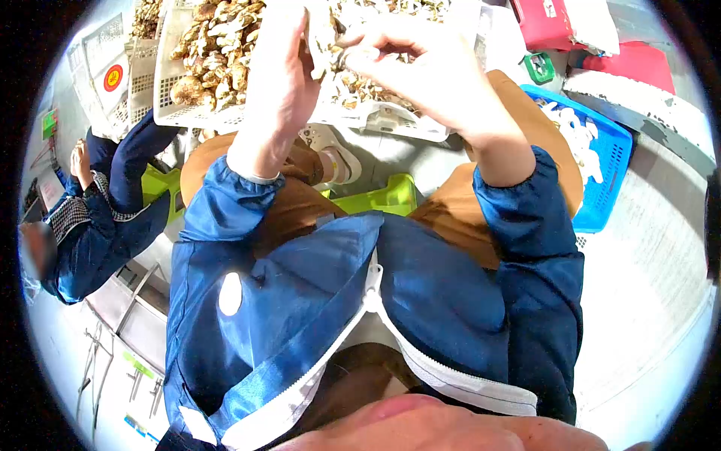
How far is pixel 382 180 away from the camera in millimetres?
804

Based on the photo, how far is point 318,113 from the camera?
1.346ft

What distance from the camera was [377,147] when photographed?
737 mm

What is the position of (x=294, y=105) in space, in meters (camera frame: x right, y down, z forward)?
(-0.072, -0.111, 0.181)

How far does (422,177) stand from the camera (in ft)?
2.62

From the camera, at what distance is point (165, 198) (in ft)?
2.35

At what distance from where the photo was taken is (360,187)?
0.84 metres

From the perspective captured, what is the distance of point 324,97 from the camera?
1.336ft

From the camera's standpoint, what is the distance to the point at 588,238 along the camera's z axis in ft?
2.10

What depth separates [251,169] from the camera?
0.681 feet
